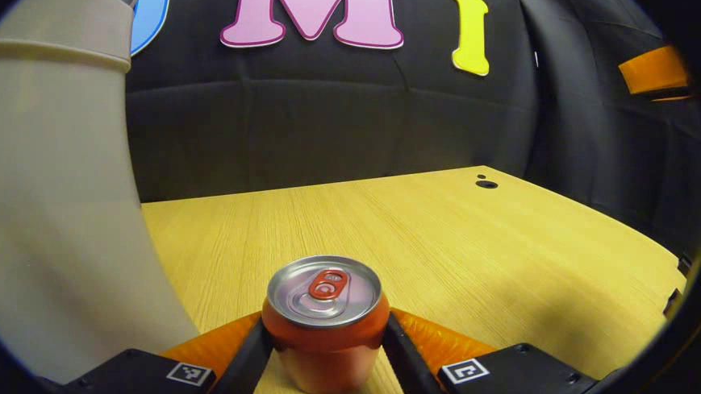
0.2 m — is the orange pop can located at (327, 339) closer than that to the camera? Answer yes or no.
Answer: yes
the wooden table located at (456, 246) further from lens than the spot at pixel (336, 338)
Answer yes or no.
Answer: yes
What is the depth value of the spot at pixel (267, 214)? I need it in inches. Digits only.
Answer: 17.0
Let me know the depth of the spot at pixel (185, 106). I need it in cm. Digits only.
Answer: 37.6
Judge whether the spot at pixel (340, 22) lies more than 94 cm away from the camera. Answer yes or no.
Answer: no
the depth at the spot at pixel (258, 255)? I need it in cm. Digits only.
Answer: 32.1
